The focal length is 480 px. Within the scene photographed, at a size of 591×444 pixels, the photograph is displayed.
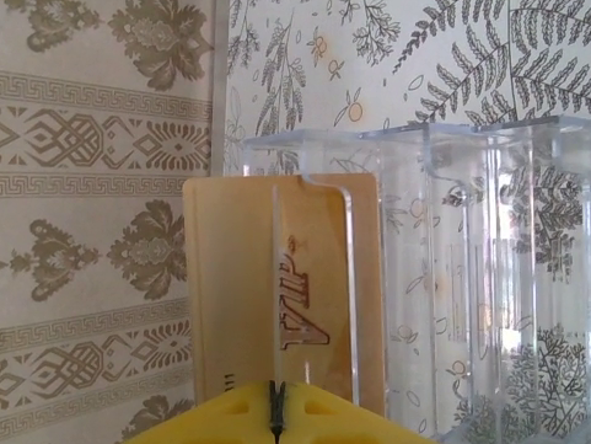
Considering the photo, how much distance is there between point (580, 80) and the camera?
0.559 ft

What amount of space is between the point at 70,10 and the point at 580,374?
30.2 cm

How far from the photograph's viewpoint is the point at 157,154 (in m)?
0.316

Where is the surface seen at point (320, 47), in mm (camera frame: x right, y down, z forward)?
(12, -90, 249)

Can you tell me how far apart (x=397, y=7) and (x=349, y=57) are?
0.031m

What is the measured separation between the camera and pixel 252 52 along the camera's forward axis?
0.933 ft

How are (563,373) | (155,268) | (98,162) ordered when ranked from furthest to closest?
1. (155,268)
2. (98,162)
3. (563,373)

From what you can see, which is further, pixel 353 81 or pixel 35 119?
pixel 35 119

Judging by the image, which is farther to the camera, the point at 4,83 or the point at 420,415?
the point at 4,83

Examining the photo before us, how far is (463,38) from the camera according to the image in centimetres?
19.7

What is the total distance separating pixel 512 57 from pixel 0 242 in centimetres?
26.4

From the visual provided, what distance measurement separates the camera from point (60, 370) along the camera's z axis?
0.286m

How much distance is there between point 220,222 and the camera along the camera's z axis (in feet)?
0.368

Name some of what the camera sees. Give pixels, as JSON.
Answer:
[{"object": "clear tray", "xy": [509, 282]}, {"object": "orange-tan card", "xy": [281, 294]}]

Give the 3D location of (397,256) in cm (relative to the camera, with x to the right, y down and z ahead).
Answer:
(4.6, 1.6, 22.3)

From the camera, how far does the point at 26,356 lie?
27.0 cm

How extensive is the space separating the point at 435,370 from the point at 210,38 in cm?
25.8

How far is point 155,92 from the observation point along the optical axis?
0.309 m
